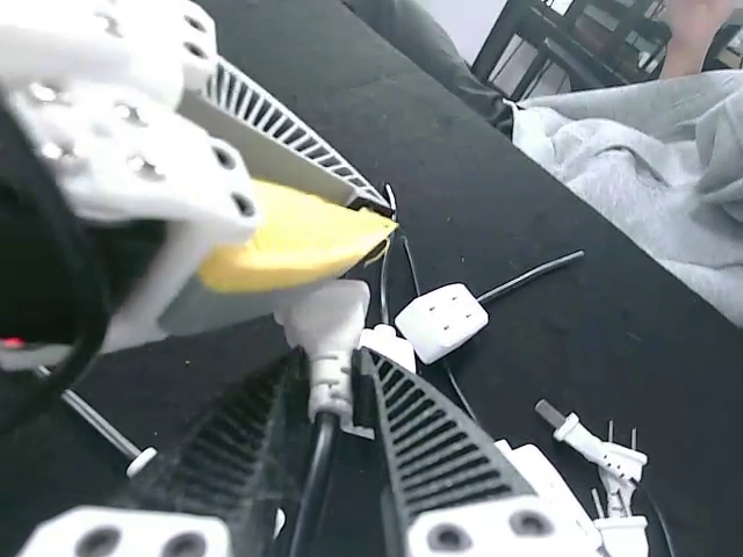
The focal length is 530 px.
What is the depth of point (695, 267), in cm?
51.7
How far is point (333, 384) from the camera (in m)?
0.12
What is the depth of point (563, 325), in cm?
32.9
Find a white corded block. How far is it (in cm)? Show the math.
Pixel: (447, 316)
Edge pixels: (423, 295), (460, 345)
Apparent size = sqrt((460 - 423)^2 + (345 - 295)^2) = 62 px
True size: about 3.1 cm
Depth = focal length * true size / apparent size = 530 * 3.1 / 62 = 26.5 cm
